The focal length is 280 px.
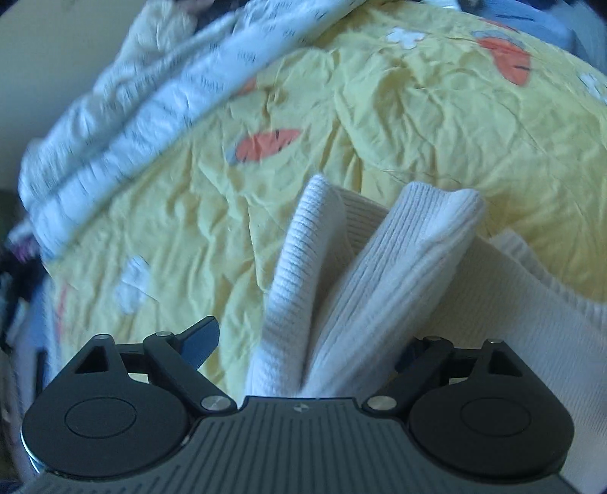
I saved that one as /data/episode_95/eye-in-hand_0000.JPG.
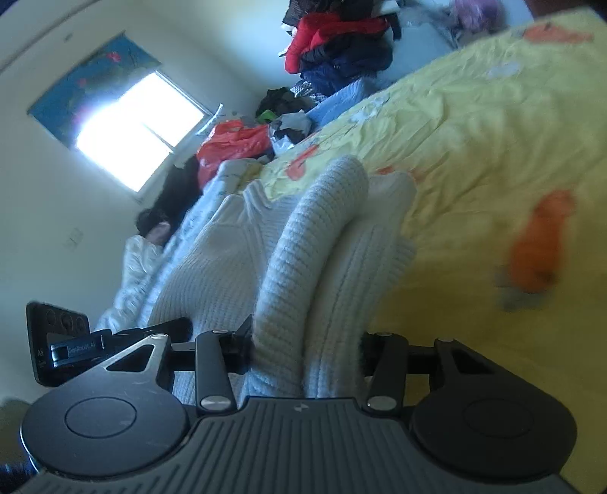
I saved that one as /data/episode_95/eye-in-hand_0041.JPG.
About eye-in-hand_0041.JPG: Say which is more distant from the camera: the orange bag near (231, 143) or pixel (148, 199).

Pixel (148, 199)

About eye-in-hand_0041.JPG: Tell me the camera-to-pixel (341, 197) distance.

11.2 centimeters

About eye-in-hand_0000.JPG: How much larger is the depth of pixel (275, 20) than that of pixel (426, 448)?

29.3 centimeters

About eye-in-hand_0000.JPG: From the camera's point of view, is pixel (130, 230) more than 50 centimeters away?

No

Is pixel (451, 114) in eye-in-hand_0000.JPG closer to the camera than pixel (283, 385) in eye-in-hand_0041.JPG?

No

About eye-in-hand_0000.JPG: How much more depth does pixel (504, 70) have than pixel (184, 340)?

13.1 centimeters

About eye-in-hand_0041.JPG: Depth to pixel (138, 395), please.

5.3 centimeters

